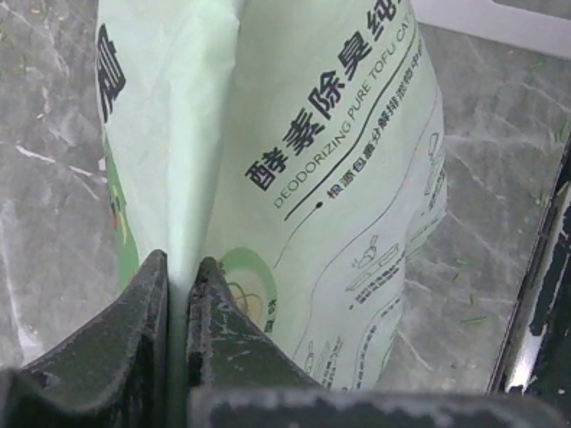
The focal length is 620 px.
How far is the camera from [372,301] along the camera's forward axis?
9.46 inches

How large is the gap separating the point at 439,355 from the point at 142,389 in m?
0.306

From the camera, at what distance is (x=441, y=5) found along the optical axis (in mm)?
364

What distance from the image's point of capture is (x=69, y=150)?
0.391m

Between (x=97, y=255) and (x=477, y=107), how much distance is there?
0.243 meters

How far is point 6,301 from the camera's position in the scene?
0.385 metres

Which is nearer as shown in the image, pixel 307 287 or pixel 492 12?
pixel 307 287

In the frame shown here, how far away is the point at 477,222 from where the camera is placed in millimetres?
359

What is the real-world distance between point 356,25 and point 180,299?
92 mm

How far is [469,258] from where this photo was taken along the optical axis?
358 millimetres

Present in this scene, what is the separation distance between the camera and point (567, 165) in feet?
1.172

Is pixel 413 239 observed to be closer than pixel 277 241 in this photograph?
No

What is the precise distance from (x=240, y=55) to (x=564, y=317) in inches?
10.73

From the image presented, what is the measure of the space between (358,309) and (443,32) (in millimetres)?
207

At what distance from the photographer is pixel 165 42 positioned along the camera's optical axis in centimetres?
13.2

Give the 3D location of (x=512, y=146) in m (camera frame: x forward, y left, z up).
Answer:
(0.361, -0.125, 0.038)

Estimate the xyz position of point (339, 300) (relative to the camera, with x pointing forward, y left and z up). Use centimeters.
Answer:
(21.8, -1.8, -2.9)

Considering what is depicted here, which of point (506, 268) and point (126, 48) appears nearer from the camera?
point (126, 48)

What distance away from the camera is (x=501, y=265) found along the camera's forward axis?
356 millimetres

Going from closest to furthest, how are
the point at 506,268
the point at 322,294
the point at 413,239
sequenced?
the point at 322,294 → the point at 413,239 → the point at 506,268

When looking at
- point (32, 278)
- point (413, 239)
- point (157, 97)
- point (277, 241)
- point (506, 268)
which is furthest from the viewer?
point (32, 278)

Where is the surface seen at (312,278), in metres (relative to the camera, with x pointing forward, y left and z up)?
(0.198, -0.008, -0.020)

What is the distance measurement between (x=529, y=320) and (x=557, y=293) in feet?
0.067
